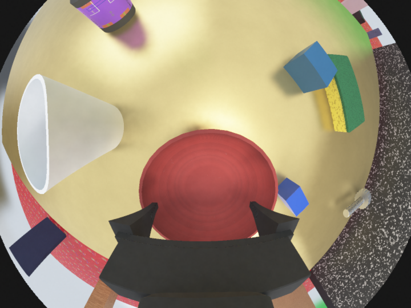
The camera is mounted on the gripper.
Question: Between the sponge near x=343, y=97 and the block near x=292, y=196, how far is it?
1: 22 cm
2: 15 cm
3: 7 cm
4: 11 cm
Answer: 2

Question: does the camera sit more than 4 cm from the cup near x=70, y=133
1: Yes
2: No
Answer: 1

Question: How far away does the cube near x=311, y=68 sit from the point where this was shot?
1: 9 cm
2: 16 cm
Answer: 1

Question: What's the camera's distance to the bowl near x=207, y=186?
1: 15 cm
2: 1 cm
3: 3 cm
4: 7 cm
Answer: 1

